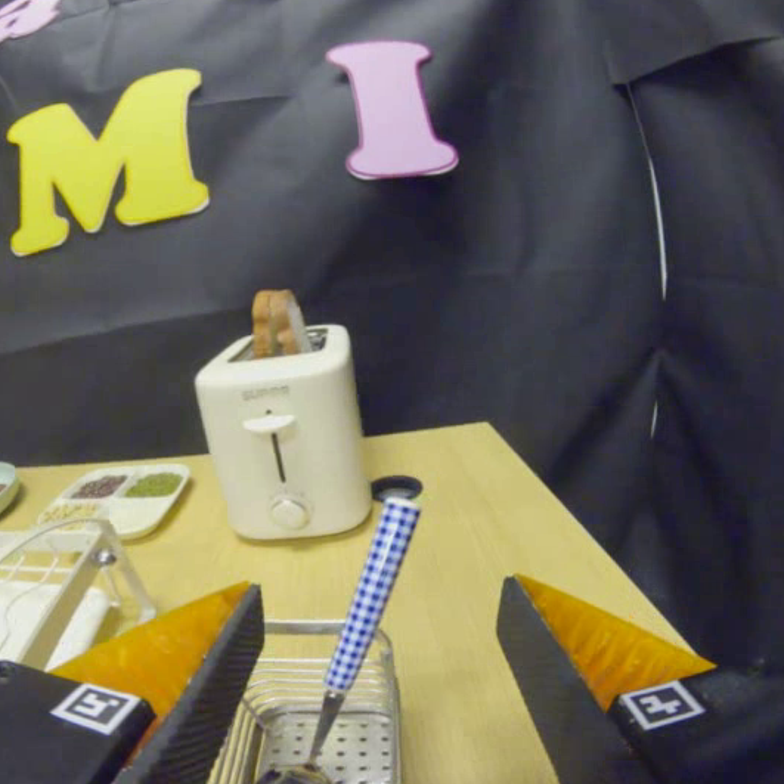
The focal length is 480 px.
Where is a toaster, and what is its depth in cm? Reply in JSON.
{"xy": [284, 446], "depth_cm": 34.9}
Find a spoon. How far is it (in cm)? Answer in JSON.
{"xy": [362, 622], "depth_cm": 13.7}
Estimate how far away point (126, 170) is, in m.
0.553
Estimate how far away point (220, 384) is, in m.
0.340
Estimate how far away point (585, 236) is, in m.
0.686
